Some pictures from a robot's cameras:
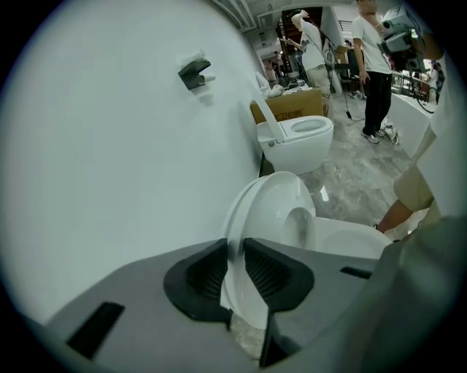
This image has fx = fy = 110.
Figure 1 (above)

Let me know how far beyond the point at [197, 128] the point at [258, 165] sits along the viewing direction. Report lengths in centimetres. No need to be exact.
76 cm

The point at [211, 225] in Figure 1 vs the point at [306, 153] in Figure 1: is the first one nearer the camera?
Yep

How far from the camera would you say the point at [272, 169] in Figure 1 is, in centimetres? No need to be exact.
125 cm

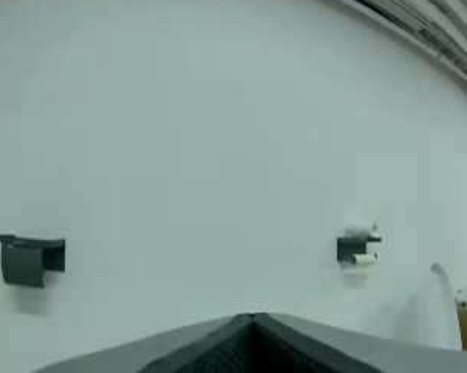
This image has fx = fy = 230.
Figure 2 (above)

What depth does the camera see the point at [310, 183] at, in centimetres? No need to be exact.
90 cm

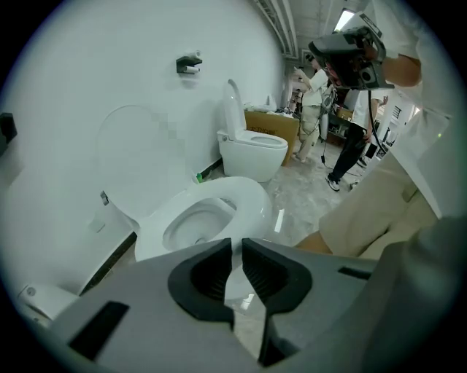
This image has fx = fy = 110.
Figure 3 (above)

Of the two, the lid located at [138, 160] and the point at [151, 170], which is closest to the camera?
The lid located at [138, 160]

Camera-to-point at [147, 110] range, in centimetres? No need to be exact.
30 cm

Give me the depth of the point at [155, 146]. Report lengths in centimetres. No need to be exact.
36 cm

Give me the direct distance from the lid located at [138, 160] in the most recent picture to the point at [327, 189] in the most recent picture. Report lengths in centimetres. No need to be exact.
177 cm

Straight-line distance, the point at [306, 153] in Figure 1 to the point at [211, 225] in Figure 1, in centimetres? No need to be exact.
93 cm

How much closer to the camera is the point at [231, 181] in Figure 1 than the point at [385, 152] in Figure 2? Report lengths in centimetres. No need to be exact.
39 cm

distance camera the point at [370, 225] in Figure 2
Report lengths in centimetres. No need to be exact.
82 cm

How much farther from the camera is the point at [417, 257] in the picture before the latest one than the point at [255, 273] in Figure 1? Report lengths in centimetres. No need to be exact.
93 cm

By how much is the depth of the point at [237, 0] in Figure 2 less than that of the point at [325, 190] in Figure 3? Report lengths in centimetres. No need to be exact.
17 cm

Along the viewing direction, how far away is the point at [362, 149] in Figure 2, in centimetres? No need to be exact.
103 cm

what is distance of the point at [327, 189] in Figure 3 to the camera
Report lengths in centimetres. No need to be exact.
119 cm

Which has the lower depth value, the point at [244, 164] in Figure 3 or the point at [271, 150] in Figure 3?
The point at [271, 150] in Figure 3

